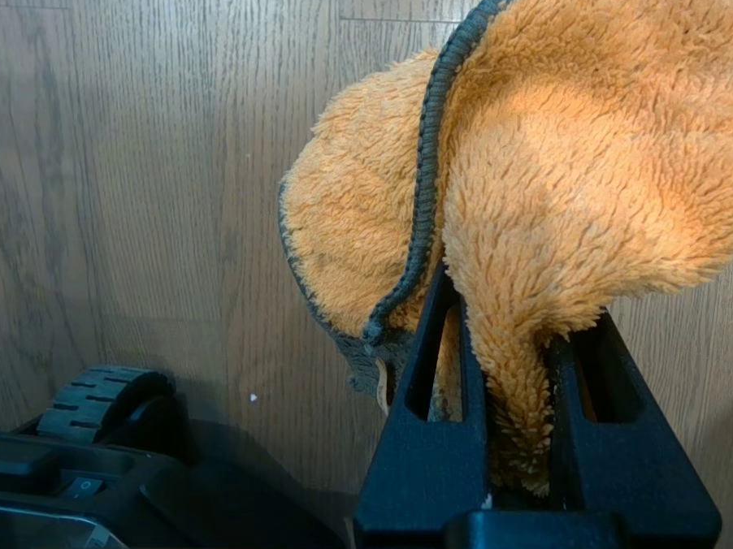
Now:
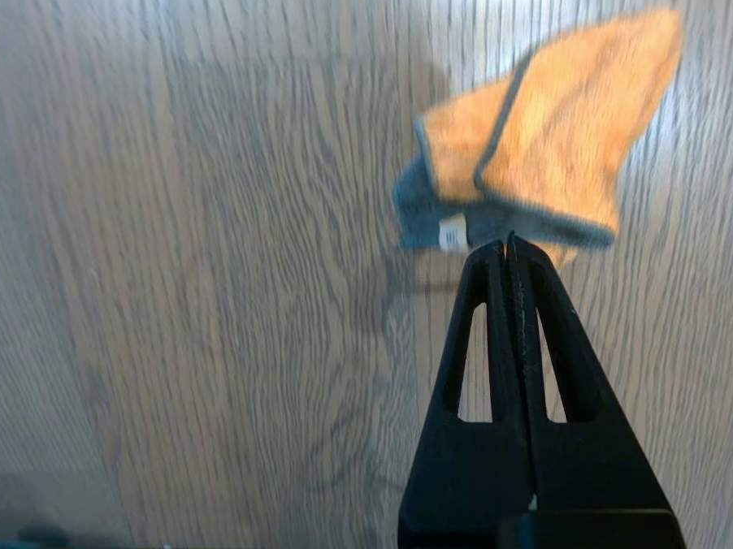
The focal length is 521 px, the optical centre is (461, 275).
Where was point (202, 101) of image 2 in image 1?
[348, 41]
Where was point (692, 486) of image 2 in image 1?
[666, 354]
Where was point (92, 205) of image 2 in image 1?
[260, 107]
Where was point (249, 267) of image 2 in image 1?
hidden
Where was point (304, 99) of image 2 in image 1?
[414, 45]
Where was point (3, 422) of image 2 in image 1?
[153, 273]
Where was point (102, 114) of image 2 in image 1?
[281, 46]
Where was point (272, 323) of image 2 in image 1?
hidden
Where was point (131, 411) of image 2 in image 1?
[252, 268]
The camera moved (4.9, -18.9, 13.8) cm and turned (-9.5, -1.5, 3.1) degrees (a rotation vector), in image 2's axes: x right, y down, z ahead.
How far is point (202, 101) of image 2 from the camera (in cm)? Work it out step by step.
Match in image 1: (348, 41)
Lens distortion: small
With the camera's turn undone = (348, 41) rotated by (9.5, 1.5, -3.1) degrees = (336, -63)
Disparity in y = -63 - 101 = -164 px
Pixels from centre = -63 - 275 = -338 px
Depth = (focal length * move down - pixels from centre * move ahead) / disparity = (521 * (-18.9) - (-338) * 13.8) / (-164) = (-9846.9 - (-4664.4)) / (-164) = -5182.5 / (-164) = 31.6 cm
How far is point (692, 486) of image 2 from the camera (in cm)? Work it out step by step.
Match in image 1: (666, 354)
Lens distortion: small
With the camera's turn undone = (666, 354) rotated by (9.5, 1.5, -3.1) degrees = (682, 256)
Disparity in y = 256 - 486 = -230 px
Pixels from centre = 256 - 275 = -19 px
Depth = (focal length * move down - pixels from centre * move ahead) / disparity = (521 * (-18.9) - (-19) * 13.8) / (-230) = (-9846.9 - (-262.2)) / (-230) = -9584.7 / (-230) = 41.7 cm
